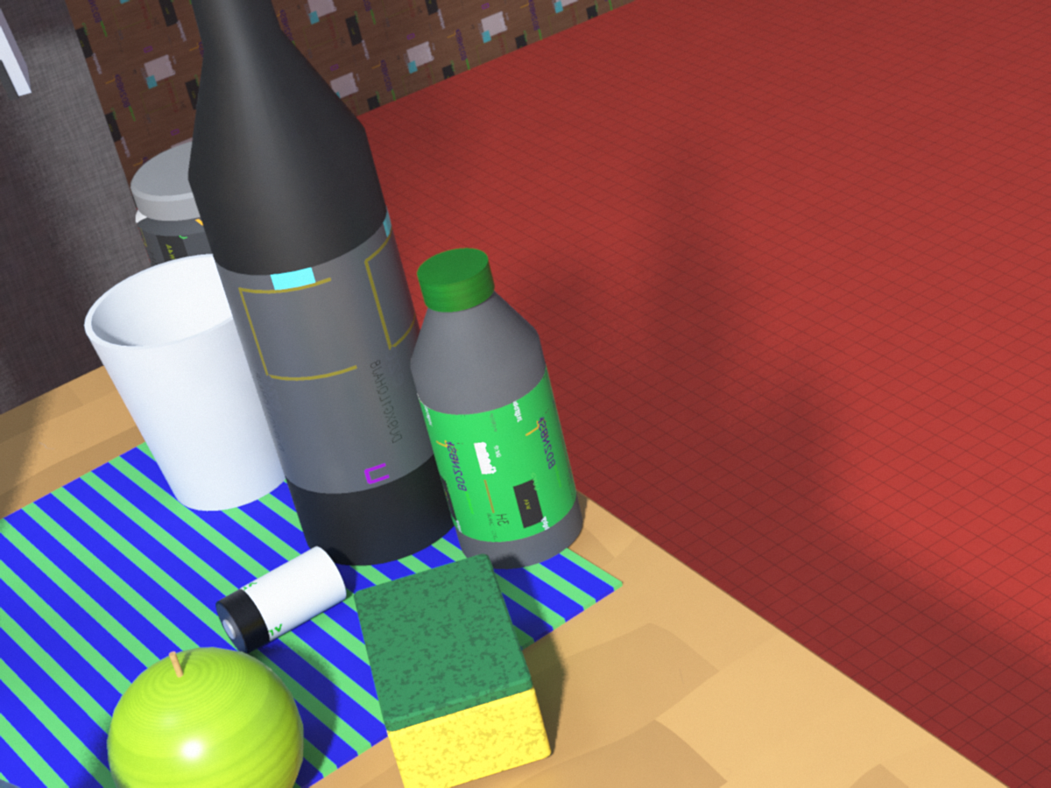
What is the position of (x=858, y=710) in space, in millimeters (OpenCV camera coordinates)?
(125, 119, 786)

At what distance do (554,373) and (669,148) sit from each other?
66.1 centimetres

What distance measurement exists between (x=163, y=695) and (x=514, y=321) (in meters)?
0.214

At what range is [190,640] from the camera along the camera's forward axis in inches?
35.83

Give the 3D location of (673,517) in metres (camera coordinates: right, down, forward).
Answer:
(0.176, 0.146, 2.491)

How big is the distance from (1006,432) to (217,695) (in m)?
1.859

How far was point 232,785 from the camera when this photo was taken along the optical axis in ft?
2.495

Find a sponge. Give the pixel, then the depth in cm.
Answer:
(450, 675), 78.6 cm

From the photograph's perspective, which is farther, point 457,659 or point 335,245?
point 335,245

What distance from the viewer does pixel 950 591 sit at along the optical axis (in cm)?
226.6

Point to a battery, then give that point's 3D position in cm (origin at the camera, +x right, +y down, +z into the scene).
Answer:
(280, 600), at (-10.3, 8.7, 88.5)

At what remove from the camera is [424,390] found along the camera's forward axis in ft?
2.853

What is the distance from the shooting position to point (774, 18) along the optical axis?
145.81 inches

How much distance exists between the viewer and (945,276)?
2830 millimetres

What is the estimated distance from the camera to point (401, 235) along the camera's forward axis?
3285 mm

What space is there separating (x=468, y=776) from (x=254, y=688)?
3.45 inches

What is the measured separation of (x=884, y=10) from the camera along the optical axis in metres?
3.632

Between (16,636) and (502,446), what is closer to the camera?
(502,446)

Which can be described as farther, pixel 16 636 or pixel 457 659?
pixel 16 636
